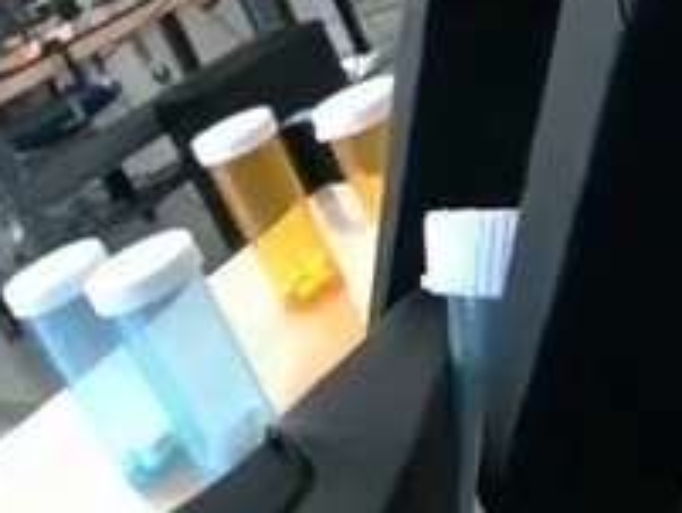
Along the optical axis, what's the offset from the spot at pixel (195, 402) to the spot at pixel (290, 8)? Roughly is fine. Reply in plain English.
3.9 meters behind.

Which has the lower depth value, the spot at pixel (171, 52) or the spot at pixel (11, 168)? Reply in plain English.
The spot at pixel (11, 168) sits closer.

distance from camera to the spot at pixel (235, 90)? Roughly is fine. Reply in plain English.
3.4 meters from the camera.

Say whether the spot at pixel (303, 76) is located less than 2 meters from the camera that shot this.
No.

Guess how far the spot at pixel (123, 205) is from the lens. Roughly is fine. Reply in plain English.
Its depth is about 3.9 meters.

